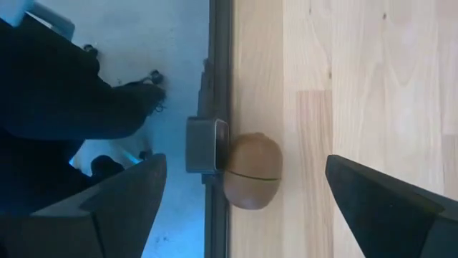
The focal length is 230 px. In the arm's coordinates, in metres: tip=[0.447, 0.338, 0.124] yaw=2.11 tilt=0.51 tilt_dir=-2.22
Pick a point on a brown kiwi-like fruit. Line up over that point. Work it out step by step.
Brown kiwi-like fruit: at (255, 162)
Spot straight below the gripper: (263, 163)
Offset right in the picture: about -0.006 m
Offset up in the picture: about 0.000 m
Picture right, in the arm's axes = (cos(yaw), sin(yaw)) = (cos(2.11), sin(2.11)) = (-0.513, 0.858)
Picture up, in the arm's axes = (-sin(yaw), cos(yaw)) = (-0.858, -0.513)
Move = offset right * picture right + offset up * picture up = -0.006 * (-0.513, 0.858) + 0.000 * (-0.858, -0.513) = (0.003, -0.005) m
New position = tip + move = (0.447, 0.338) + (0.003, -0.005) = (0.450, 0.333) m
Distance to move = sqrt(0.003^2 + (-0.005)^2) = 0.006 m
Lined up already (within 0.02 m)? 0.006 < 0.02, so yes
